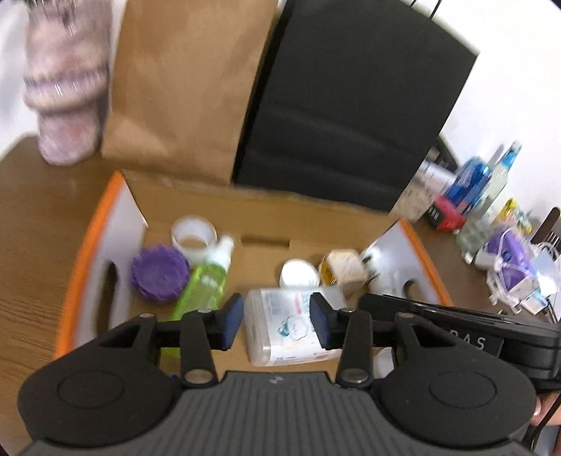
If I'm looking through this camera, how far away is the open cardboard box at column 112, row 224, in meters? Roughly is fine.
0.19 meters
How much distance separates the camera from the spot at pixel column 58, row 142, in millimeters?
260 millimeters
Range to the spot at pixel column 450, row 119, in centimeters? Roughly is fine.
42 centimeters
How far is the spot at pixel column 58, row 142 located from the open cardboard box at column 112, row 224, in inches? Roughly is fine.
9 inches
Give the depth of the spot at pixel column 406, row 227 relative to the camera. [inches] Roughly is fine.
12 inches
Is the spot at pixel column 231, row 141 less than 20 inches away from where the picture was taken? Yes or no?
yes
